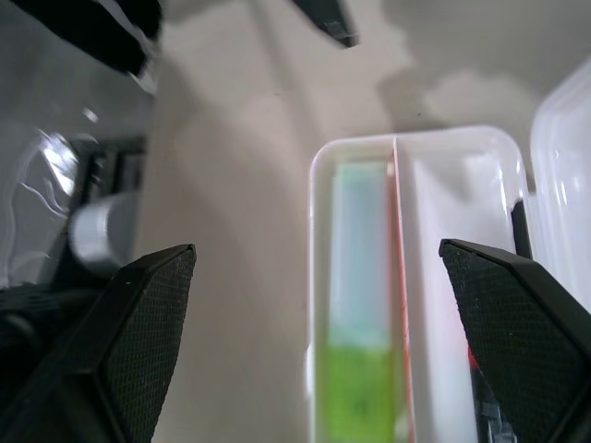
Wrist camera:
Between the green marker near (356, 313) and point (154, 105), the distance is twenty centimetres.
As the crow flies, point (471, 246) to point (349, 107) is fifteen centimetres.
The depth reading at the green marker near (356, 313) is nineteen centimetres.
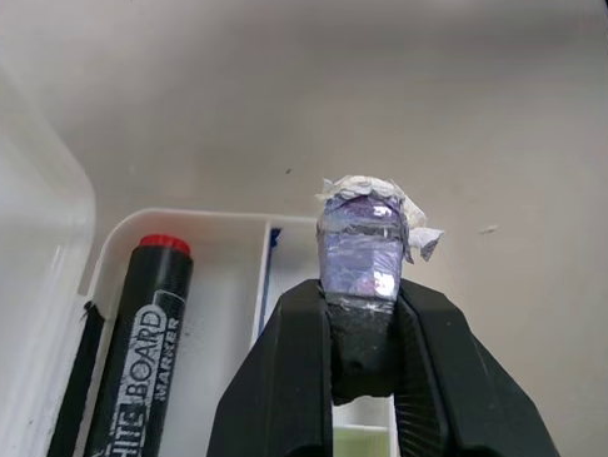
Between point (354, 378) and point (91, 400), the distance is ten centimetres.
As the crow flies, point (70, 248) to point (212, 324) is five centimetres.
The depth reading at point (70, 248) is sixteen centimetres.
